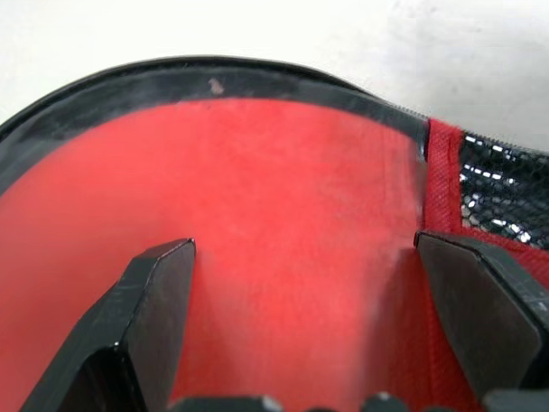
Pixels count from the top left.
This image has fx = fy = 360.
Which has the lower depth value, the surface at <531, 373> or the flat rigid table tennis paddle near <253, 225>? The surface at <531, 373>.
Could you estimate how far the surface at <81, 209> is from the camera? I'd estimate 4.4 inches.
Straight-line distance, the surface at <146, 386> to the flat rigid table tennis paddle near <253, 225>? roughly 2.3 inches
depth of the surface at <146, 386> The camera is 2.5 inches from the surface at <146, 386>.
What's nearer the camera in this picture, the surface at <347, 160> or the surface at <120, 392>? It looks like the surface at <120, 392> is nearer.
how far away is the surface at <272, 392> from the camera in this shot The depth is 3.5 inches.
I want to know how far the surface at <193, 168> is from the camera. Around 4.8 inches.
